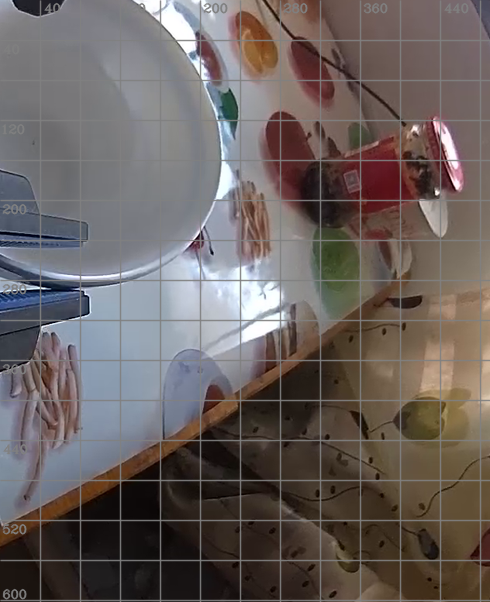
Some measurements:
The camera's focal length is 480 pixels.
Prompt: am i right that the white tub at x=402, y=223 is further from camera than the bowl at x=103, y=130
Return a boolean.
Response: true

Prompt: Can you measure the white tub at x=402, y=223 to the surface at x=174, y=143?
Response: about 341 millimeters

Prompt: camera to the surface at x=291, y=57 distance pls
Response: about 461 millimeters

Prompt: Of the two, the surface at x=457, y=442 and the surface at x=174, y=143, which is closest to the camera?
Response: the surface at x=174, y=143

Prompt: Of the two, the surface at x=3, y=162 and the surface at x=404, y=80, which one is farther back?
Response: the surface at x=404, y=80

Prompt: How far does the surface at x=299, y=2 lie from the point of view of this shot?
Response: about 516 millimeters

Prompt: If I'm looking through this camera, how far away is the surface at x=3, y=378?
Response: about 193 millimeters

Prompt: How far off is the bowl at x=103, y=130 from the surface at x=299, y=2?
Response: about 492 millimeters

